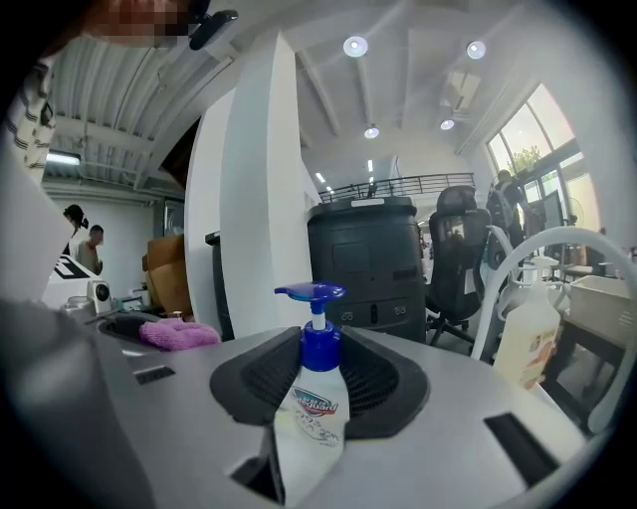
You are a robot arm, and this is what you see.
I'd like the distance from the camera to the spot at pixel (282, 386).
80 millimeters.
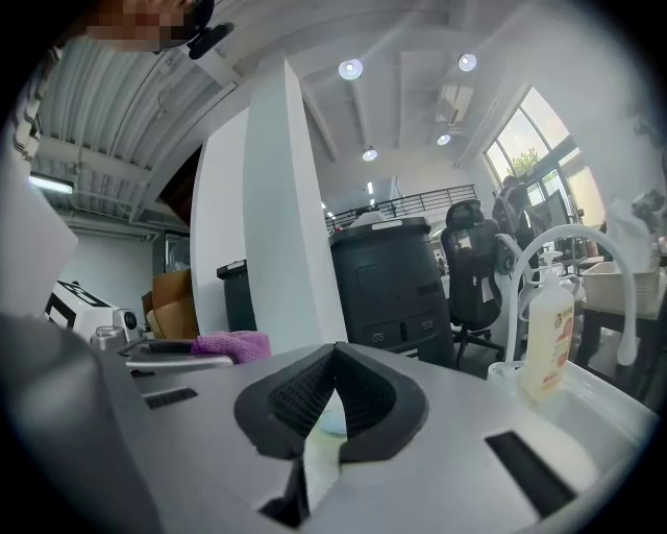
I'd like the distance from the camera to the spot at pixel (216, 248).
1026 millimeters.
